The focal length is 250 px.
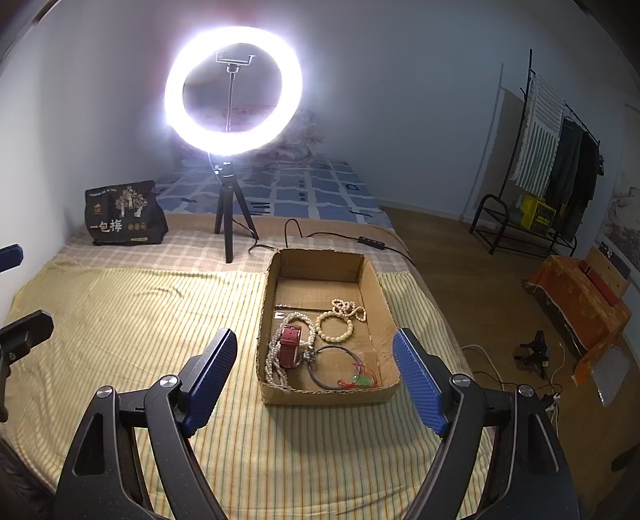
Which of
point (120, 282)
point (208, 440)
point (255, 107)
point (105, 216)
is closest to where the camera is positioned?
point (208, 440)

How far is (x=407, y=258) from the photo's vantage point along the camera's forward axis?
59.4 cm

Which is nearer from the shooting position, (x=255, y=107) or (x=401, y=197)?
(x=255, y=107)

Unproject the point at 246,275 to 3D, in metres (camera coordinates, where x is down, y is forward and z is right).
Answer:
(0.019, 0.450, -0.128)

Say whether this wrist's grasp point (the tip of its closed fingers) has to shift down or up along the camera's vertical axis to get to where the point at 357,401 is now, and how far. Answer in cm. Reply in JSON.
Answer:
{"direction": "down", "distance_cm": 12.3}

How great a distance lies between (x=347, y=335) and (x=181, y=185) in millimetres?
911

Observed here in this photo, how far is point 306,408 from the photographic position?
0.266 metres

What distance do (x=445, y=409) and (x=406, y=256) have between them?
22.37 inches

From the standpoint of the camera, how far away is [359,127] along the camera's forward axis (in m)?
1.473

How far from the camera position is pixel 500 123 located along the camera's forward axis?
52.63 inches

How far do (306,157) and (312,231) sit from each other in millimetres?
675

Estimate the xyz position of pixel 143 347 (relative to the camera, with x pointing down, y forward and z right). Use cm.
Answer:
(12.1, 28.8, -25.6)

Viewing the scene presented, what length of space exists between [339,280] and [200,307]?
0.255 meters

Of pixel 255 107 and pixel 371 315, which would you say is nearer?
pixel 371 315

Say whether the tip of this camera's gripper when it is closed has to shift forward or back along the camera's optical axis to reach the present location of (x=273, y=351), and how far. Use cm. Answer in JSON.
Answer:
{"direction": "forward", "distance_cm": 18.1}

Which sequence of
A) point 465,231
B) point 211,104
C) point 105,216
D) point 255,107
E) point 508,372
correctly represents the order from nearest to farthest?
point 105,216 → point 508,372 → point 255,107 → point 211,104 → point 465,231

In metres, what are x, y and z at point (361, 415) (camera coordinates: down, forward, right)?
(0.186, 0.263, 0.058)

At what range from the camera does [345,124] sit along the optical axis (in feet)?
4.790

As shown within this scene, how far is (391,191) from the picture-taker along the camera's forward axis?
5.772ft

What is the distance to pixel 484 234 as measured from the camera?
5.538 ft

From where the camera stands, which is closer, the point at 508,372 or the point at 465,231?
the point at 508,372

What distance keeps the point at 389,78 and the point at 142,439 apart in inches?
76.46

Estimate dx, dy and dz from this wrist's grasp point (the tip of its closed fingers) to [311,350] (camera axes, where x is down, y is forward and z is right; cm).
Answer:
(7.7, 18.8, -0.6)

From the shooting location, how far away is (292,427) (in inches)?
9.58

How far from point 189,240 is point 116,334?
0.294 m

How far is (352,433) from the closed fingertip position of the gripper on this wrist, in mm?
203

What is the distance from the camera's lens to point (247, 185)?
92.0 cm
